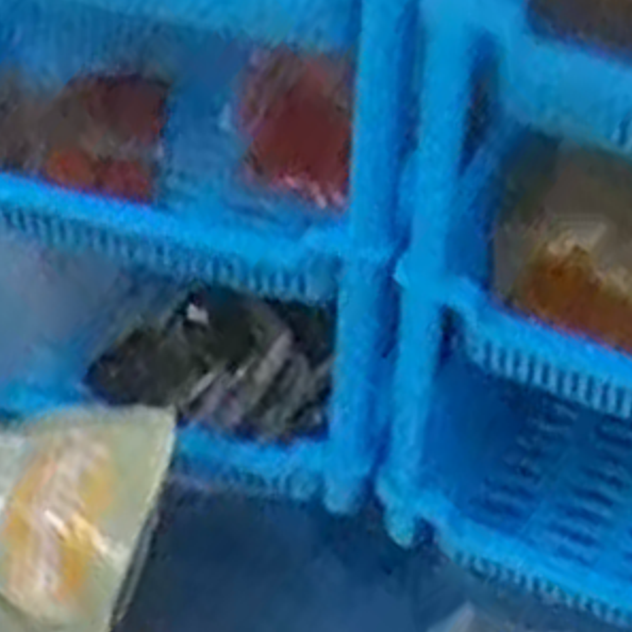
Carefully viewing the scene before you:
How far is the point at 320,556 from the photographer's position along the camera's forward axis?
2.807 feet

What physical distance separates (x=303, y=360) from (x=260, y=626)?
145 millimetres

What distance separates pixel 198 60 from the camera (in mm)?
849

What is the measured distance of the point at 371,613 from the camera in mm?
852

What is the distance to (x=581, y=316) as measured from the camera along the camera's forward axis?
30.85 inches

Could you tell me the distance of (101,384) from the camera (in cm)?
91.5

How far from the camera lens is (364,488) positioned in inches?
32.20

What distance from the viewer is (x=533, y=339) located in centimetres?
71.2

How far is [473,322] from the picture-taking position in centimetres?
72.3

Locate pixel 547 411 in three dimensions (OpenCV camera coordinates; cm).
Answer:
(10.5, 4.3, 73.8)

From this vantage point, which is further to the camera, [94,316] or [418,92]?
[94,316]

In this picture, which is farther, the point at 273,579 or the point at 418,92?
the point at 273,579

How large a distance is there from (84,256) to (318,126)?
158 millimetres

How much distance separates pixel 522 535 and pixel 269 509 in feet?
0.478

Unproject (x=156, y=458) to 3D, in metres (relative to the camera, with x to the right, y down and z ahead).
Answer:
(-0.078, 0.070, 0.800)

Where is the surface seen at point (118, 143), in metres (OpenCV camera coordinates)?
(-0.109, -0.095, 0.899)

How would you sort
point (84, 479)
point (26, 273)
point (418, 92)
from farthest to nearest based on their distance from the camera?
1. point (26, 273)
2. point (84, 479)
3. point (418, 92)

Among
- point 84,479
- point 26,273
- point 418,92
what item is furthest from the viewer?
point 26,273

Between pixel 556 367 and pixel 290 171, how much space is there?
0.648 ft

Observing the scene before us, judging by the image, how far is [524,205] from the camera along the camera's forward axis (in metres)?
0.772

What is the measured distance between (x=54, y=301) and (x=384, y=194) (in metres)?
0.253

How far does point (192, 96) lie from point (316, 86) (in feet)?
0.275
